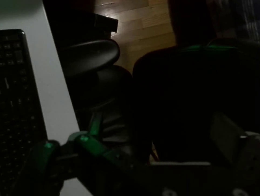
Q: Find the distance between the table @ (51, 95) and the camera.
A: 51.2 centimeters
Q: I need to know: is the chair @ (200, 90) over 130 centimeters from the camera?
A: no
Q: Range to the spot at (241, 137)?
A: 12.9 centimeters
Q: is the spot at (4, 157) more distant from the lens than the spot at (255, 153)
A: yes
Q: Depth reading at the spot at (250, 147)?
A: 11.1 centimeters
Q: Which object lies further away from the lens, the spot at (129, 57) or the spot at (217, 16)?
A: the spot at (129, 57)
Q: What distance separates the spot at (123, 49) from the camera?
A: 133.3 centimeters
